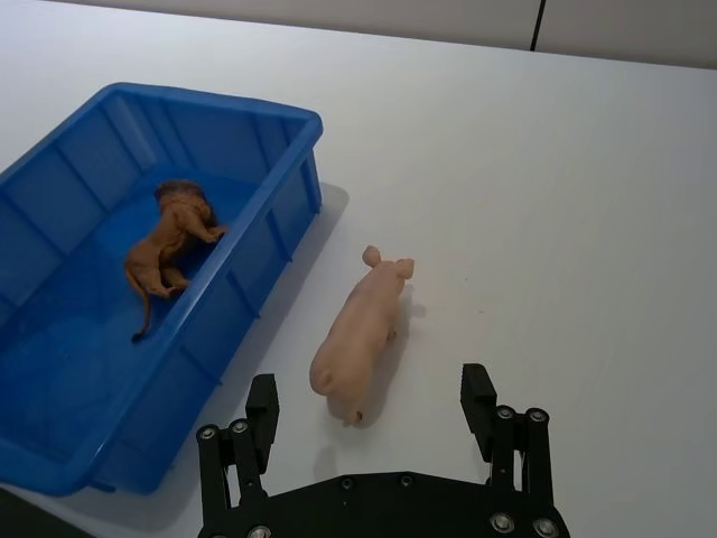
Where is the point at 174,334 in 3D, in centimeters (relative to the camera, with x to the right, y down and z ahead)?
(-8.1, 2.9, 19.6)

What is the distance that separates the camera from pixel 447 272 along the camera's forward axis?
0.959ft

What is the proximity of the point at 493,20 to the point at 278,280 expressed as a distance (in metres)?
0.352

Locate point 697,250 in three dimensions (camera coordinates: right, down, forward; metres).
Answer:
(0.221, -0.012, 0.284)

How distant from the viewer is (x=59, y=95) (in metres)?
0.478

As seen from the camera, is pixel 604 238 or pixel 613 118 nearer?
pixel 604 238

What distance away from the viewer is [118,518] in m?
0.218

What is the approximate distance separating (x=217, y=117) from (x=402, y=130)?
0.522 ft

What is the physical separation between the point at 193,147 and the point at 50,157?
9.5 cm

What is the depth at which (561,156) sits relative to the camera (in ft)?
1.143

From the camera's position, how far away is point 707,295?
0.264m

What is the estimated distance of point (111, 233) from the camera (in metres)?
0.332

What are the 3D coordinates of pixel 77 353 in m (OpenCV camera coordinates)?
(-0.174, 0.053, 0.273)

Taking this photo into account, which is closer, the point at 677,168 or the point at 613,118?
the point at 677,168

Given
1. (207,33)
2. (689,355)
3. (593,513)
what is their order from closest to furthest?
1. (593,513)
2. (689,355)
3. (207,33)

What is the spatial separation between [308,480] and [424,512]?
13.5 centimetres

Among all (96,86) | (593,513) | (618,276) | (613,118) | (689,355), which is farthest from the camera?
(96,86)

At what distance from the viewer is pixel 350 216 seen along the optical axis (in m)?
0.331

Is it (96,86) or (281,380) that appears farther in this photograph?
(96,86)

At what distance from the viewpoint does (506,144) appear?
36.4 cm

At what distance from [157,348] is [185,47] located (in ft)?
1.458

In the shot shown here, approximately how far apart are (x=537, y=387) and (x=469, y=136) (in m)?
0.222

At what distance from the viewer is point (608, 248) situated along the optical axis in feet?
0.957
